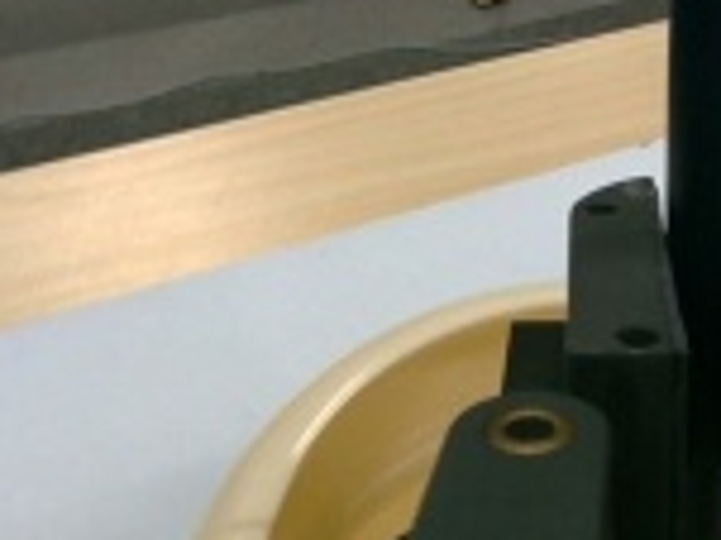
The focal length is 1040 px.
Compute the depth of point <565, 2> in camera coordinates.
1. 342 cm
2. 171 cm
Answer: 2
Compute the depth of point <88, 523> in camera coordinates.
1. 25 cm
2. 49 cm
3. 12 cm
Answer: 1
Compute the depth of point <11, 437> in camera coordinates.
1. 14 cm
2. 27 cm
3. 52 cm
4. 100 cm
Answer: 2
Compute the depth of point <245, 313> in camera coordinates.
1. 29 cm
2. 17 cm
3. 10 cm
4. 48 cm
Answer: 1
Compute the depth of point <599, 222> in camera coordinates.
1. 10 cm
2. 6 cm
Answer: 1
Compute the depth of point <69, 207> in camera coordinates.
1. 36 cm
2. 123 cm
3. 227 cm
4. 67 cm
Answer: 1
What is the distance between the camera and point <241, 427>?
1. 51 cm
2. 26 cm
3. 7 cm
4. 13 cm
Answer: 2
